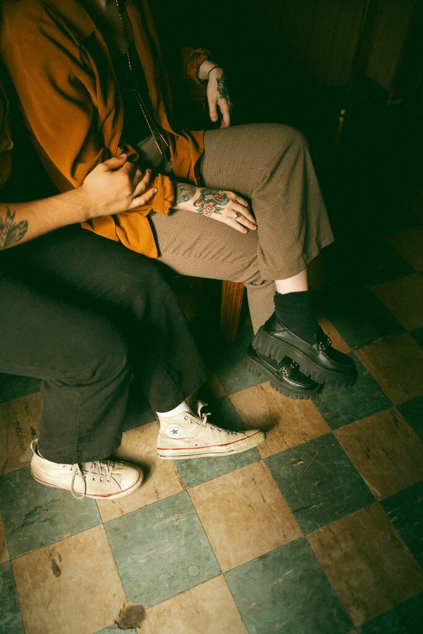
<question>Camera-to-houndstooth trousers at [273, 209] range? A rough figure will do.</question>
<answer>approx. 4 ft</answer>
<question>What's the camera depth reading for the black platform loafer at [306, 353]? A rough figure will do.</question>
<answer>approx. 5 ft</answer>
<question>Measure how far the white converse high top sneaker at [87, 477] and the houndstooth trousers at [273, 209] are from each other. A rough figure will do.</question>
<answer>approx. 3 ft</answer>
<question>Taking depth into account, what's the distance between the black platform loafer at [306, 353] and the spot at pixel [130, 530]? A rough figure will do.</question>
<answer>approx. 2 ft</answer>
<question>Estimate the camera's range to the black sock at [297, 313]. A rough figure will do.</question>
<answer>approx. 5 ft</answer>
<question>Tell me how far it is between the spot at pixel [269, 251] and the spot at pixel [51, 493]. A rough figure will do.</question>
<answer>approx. 3 ft</answer>
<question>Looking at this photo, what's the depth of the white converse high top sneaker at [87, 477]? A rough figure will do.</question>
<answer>approx. 5 ft</answer>
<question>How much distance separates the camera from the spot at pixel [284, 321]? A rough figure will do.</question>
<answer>approx. 5 ft</answer>
